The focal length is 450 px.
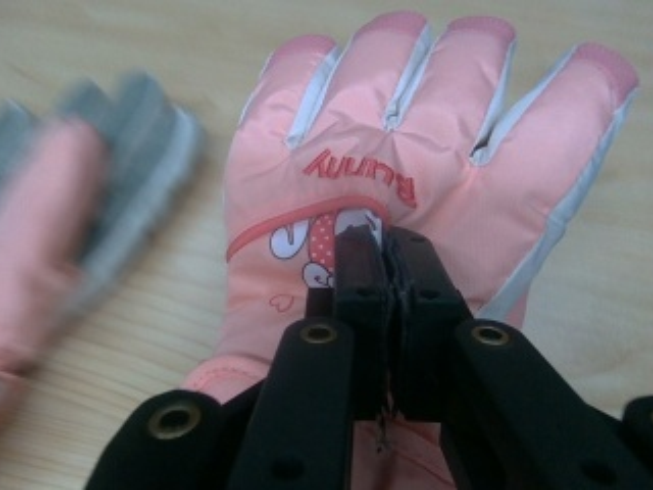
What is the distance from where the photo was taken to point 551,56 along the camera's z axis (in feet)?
0.920

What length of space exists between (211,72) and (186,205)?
0.322ft

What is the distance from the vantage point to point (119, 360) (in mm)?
197

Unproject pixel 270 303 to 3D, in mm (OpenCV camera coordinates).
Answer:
(-17, 17, 134)

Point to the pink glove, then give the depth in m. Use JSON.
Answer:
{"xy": [433, 131], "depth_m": 0.144}

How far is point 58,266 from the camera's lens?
0.180 meters

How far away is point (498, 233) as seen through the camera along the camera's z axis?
12.8 cm

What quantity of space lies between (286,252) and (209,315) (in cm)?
8.5

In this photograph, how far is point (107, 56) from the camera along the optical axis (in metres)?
0.287

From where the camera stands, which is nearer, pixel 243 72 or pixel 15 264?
pixel 15 264

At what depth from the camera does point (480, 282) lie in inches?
4.92

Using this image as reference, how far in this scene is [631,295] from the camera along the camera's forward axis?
20.7 centimetres

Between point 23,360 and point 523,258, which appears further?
point 23,360

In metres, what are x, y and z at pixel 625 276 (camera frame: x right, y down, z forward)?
(0.145, 0.015, 0.211)

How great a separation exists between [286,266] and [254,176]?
4.1 cm

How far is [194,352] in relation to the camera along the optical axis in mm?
198

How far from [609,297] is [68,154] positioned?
0.249 meters

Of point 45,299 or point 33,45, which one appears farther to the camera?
point 33,45
